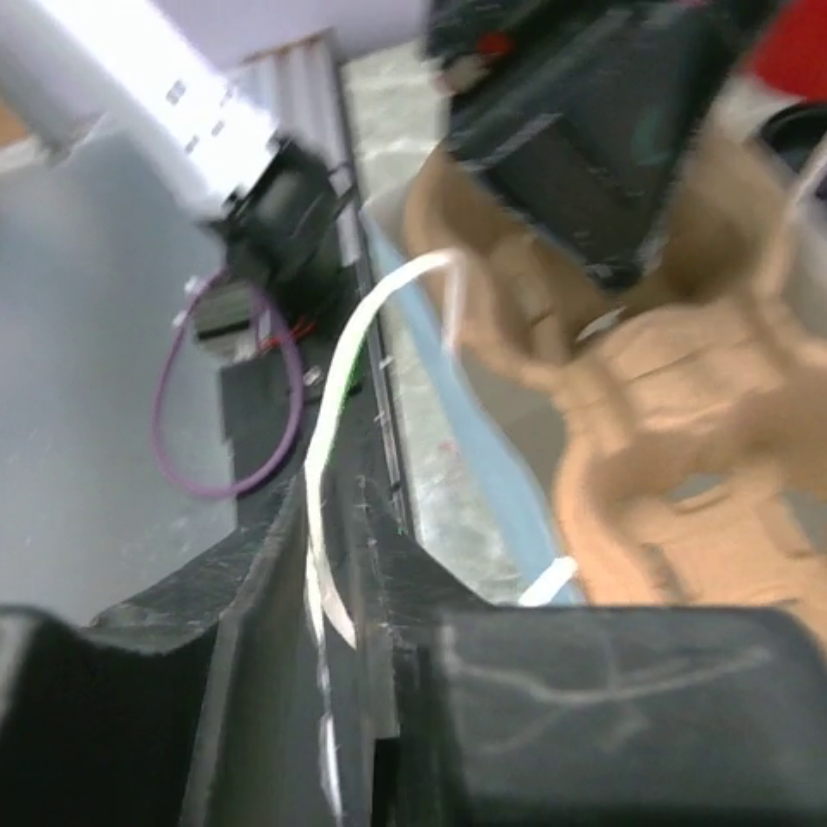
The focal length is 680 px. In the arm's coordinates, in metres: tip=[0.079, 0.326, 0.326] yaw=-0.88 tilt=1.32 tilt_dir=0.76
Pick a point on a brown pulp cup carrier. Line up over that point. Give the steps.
Brown pulp cup carrier: pixel (707, 391)
Spot straight below the gripper: (481, 640)
Error right in the image ≈ 0.096 m
Error up in the image ≈ 0.043 m
Image right, in the arm's axes = (cos(yaw), sin(yaw)) = (cos(-0.88), sin(-0.88)) = (0.637, -0.771)
Image up, in the arm's axes = (-sin(yaw), cos(yaw)) = (0.771, 0.637)
Move = error right × image right + error up × image up = 0.096 × (0.637, -0.771) + 0.043 × (0.771, 0.637) = (0.094, -0.047) m
Target = tip + move = (0.079, 0.326) + (0.094, -0.047) = (0.173, 0.279) m
Length of the move = √(0.094² + (-0.047)²) = 0.105 m
Lined up before moving (within 0.02 m)? 0.105 ≥ 0.02, so no
